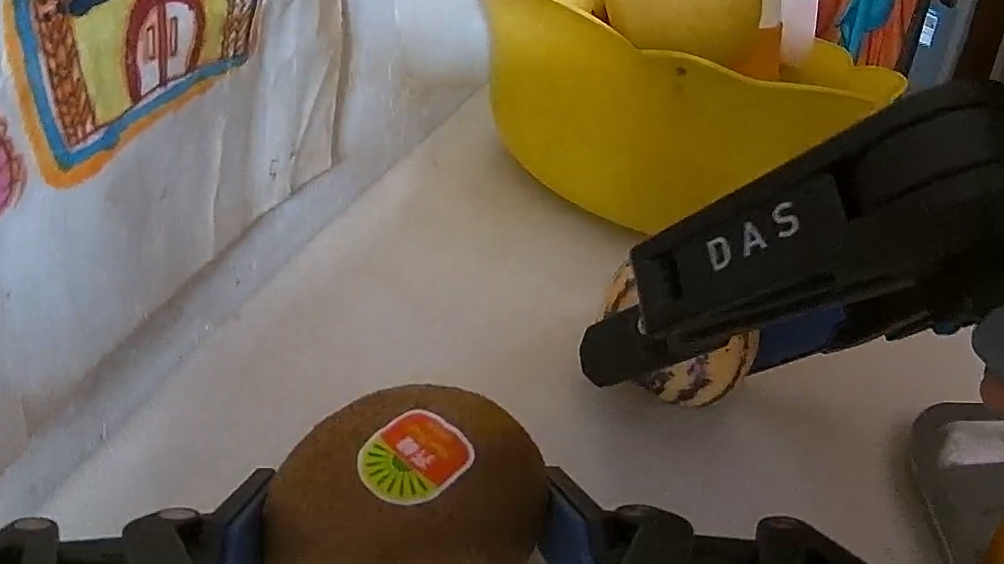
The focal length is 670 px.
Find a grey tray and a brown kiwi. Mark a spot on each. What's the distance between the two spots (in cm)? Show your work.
Grey tray: at (940, 481), depth: about 17.7 cm
Brown kiwi: at (401, 508), depth: about 11.3 cm
Offset across the image: about 19.5 cm
Depth offset = 17.7 - 11.3 = 6.4 cm
Straight-line distance = sqrt(offset across the image^2 + depth offset^2) = sqrt(19.5^2 + 6.4^2) = 20.5 cm
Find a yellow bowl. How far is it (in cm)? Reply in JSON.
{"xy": [670, 131], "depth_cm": 21.9}
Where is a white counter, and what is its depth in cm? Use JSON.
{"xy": [446, 275], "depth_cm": 24.7}
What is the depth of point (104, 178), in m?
0.134
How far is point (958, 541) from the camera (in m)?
0.157
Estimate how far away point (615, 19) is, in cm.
20.1
